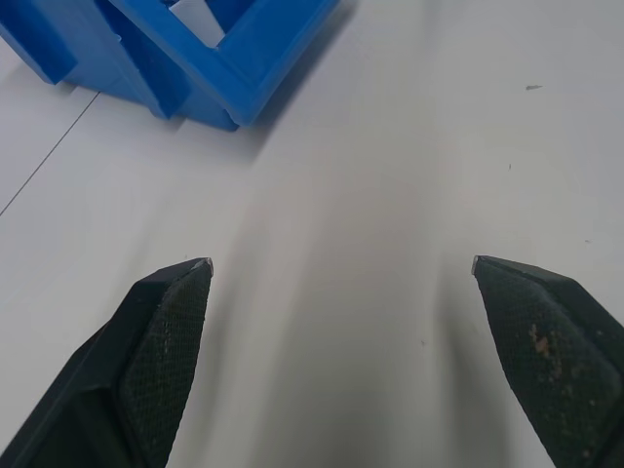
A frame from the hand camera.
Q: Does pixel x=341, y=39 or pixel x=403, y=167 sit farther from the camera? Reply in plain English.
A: Pixel x=341, y=39, it's more distant.
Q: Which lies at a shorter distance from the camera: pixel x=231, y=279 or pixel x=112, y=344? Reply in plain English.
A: Pixel x=112, y=344 is closest.
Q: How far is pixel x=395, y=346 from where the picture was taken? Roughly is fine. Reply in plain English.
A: Close to 12 centimeters.
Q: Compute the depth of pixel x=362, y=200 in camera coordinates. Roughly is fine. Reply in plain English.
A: Maybe 15 centimeters.
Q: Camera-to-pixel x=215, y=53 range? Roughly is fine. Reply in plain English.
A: Estimated at 14 centimeters.
